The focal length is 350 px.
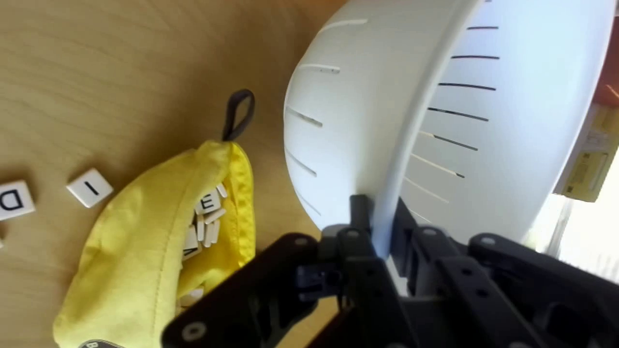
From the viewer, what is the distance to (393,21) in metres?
0.15

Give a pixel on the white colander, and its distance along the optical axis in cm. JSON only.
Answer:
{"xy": [343, 126], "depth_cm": 16.8}

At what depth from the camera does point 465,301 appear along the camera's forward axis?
86mm

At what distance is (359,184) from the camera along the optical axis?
0.522 ft

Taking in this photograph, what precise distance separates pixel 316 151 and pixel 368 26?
0.217 feet

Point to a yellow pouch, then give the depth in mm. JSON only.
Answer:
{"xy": [126, 252], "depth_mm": 212}

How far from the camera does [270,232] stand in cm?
33.6

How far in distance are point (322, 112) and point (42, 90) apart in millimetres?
155

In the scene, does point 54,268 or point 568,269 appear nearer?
point 568,269

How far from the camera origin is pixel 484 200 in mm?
284

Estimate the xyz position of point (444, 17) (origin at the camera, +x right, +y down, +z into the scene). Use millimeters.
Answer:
(49, -59, 131)

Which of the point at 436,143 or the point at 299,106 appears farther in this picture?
the point at 436,143

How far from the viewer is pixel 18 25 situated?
18.3 centimetres

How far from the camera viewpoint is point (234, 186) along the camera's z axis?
10.46 inches

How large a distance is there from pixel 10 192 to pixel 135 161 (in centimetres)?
6.6

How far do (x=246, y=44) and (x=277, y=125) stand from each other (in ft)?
0.23

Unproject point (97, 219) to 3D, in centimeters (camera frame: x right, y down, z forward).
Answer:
(-13.8, 2.8, 22.9)

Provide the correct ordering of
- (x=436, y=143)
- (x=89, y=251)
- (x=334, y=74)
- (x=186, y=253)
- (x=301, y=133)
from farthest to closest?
(x=436, y=143)
(x=186, y=253)
(x=89, y=251)
(x=301, y=133)
(x=334, y=74)

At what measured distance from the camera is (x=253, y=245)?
27.0cm
